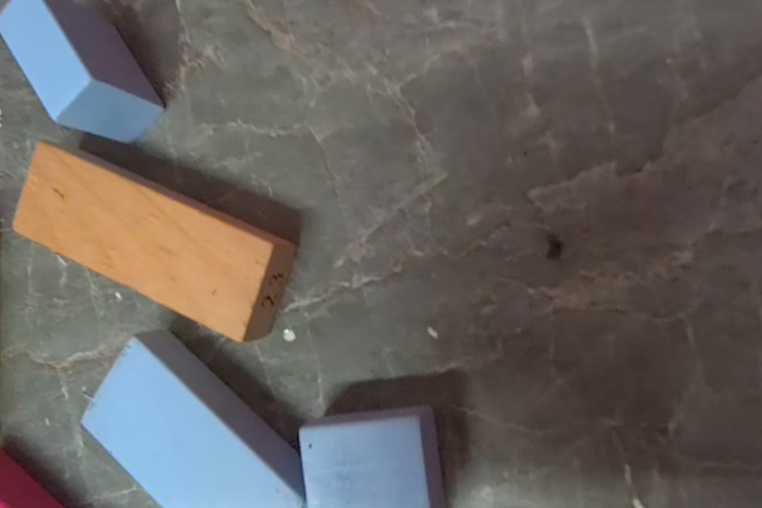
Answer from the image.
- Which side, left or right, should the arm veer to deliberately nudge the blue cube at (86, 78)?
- Left
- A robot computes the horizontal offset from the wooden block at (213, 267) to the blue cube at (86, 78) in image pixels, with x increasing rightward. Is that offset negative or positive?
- Negative
